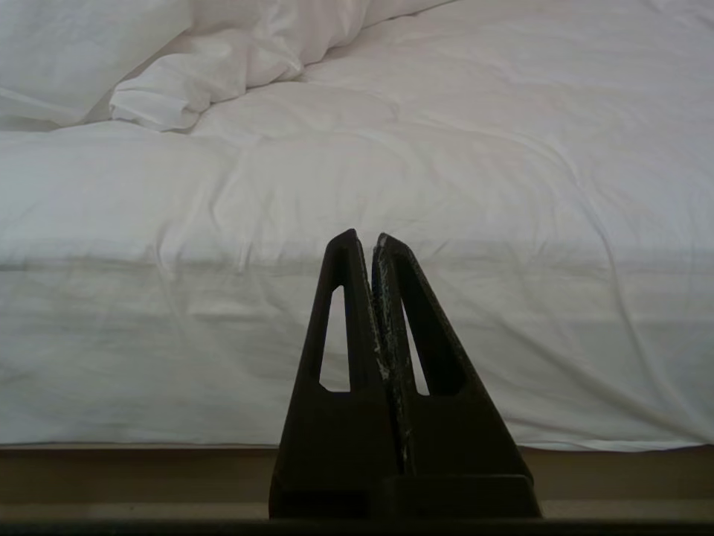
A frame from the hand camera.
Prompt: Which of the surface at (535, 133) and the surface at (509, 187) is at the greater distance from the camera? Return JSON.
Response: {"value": "surface at (535, 133)"}

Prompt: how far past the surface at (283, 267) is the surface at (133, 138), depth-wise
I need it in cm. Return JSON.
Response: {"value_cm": 8.0}

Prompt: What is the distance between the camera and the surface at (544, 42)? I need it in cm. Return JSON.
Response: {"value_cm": 75.3}

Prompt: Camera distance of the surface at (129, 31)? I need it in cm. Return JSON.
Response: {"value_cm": 46.5}

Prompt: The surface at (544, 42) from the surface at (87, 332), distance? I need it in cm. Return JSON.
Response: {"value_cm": 74.4}

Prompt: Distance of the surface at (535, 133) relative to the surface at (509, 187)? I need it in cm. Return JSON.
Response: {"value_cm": 10.7}

